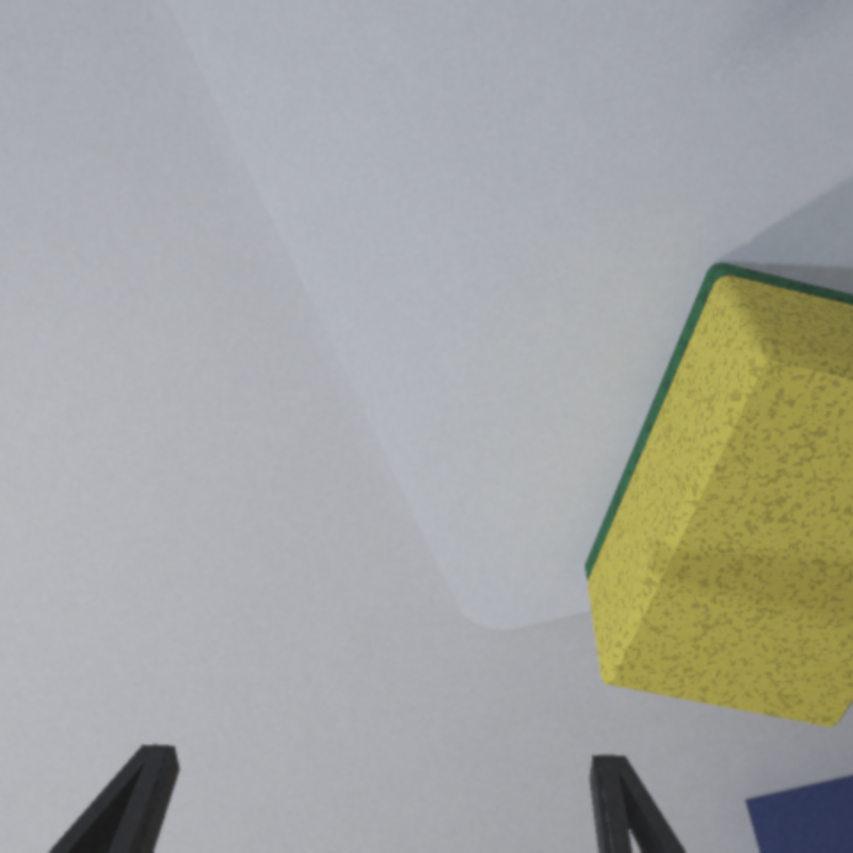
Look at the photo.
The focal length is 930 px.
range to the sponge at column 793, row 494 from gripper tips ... 9.2 centimetres
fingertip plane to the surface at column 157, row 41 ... 9.9 centimetres
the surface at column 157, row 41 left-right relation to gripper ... Left
